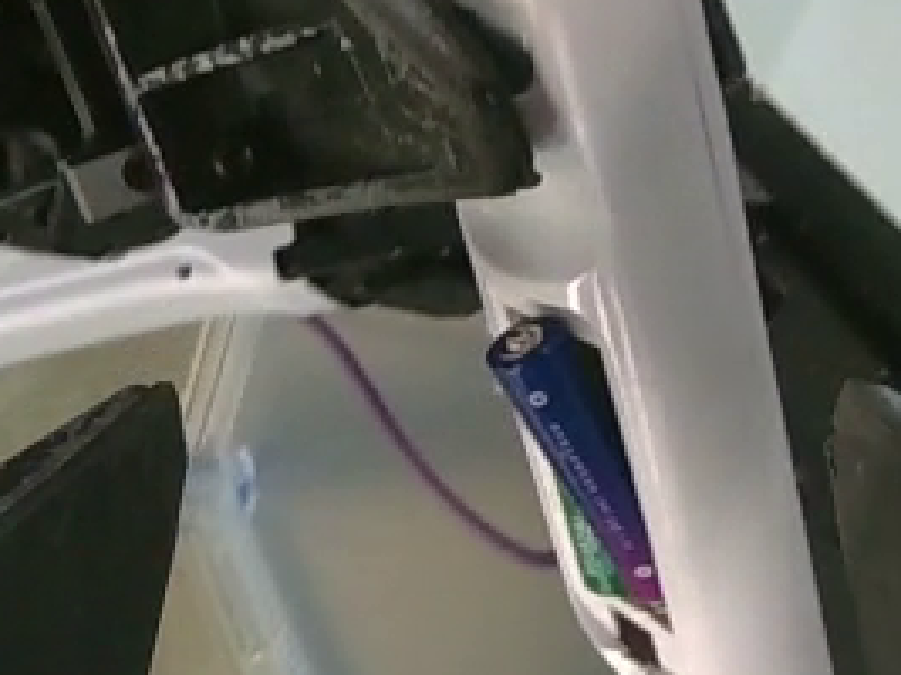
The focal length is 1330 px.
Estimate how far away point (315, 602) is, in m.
0.834
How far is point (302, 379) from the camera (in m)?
0.842
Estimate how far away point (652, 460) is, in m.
0.160
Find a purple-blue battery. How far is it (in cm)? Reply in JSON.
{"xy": [551, 376], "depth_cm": 16.0}
